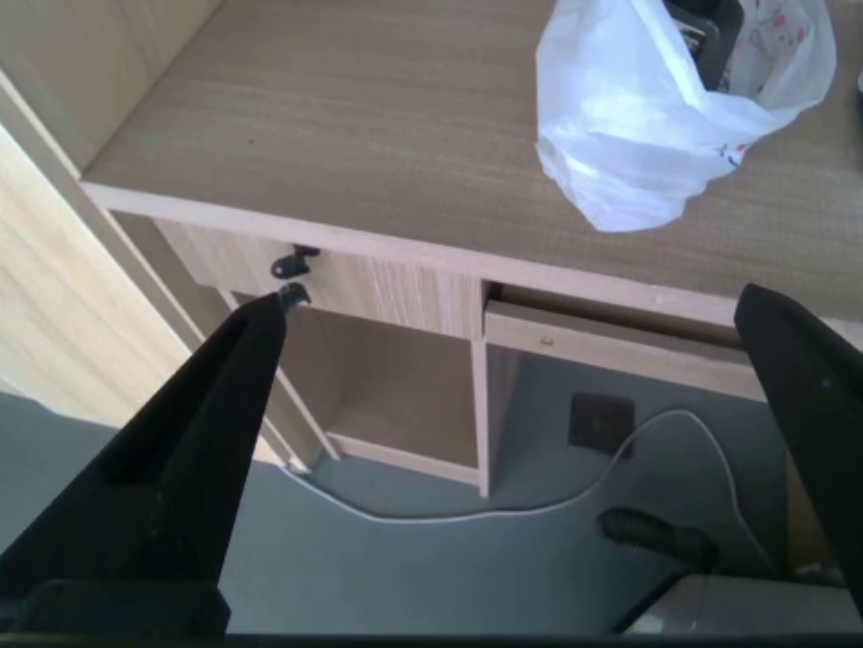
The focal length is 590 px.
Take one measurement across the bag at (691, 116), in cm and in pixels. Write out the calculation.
True size ≈ 15.4 cm
Edges: (536, 116), (797, 116)
Apparent size = 797 - 536 = 261 px
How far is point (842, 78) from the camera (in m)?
0.48
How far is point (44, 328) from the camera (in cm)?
70.4
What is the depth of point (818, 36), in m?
0.44
